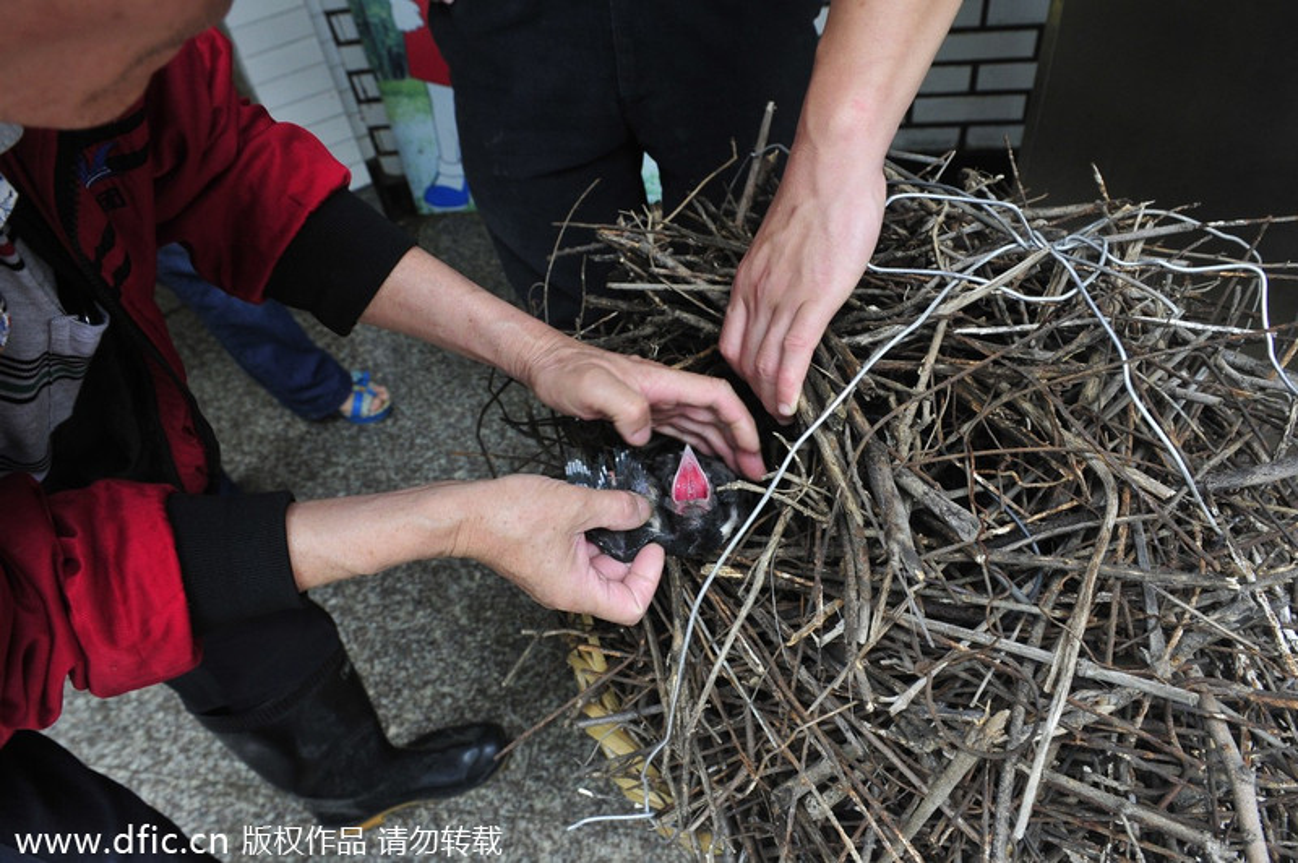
closer one? the black rubber boot / the bird chick
Tell me briefly.
=> Should be the bird chick.
I'd like to know which is nearer the camera: the point at column 1104, row 75 or the point at column 13, row 283. Answer in a sentence.
=> It's the point at column 13, row 283.
Compare the depth of the point at column 1212, row 93 and the point at column 873, row 584; which is closer to the camera? Answer in a sentence.
=> The point at column 873, row 584 is in front.
How long would a straight line from the black rubber boot at column 354, row 750 to the bird chick at column 672, row 500 be (cm)? Tell me briefly.
=> ~50.7 centimeters
